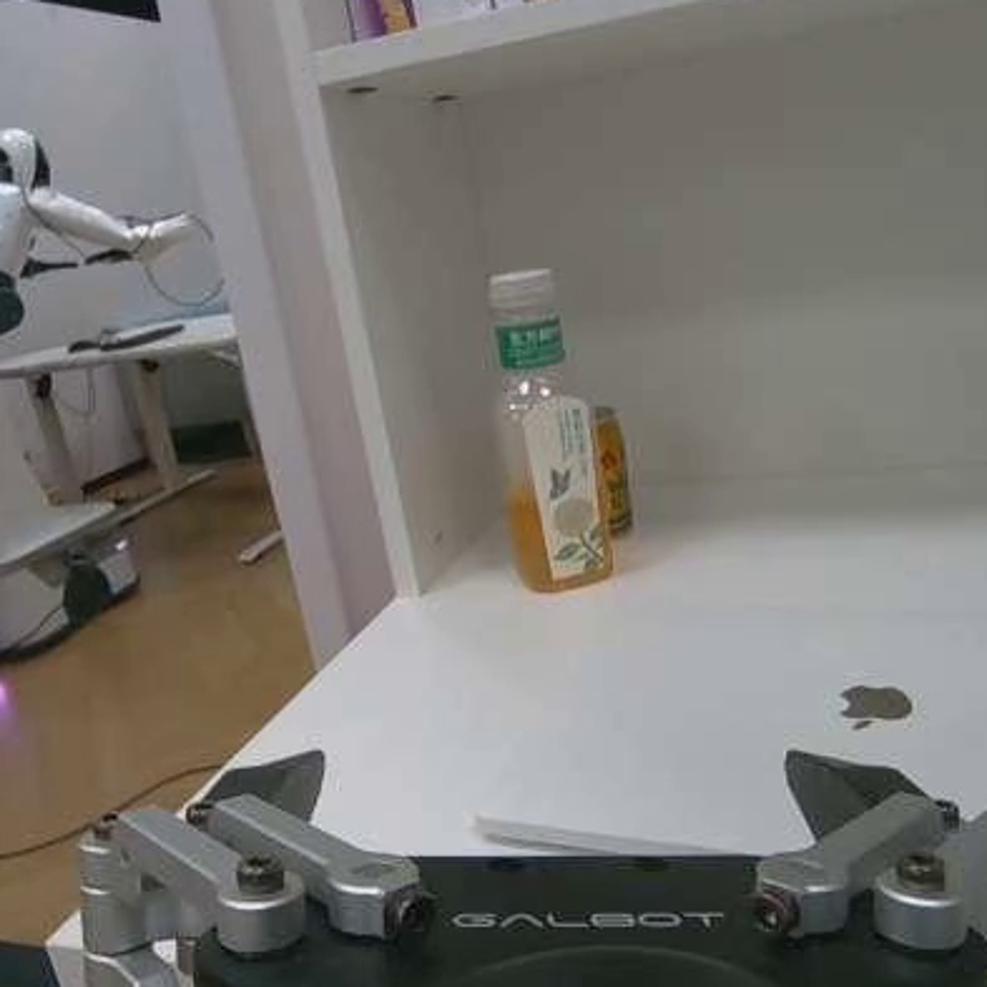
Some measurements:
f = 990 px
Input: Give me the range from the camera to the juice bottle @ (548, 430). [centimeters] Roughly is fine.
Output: About 61 centimeters from the camera.
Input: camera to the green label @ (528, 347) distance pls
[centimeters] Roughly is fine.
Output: Estimated at 61 centimeters.
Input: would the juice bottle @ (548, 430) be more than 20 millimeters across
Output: Yes.
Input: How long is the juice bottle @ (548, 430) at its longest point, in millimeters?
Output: Approximately 200 millimeters.
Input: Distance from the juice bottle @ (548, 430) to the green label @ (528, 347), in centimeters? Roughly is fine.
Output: About 5 centimeters, straight-line.
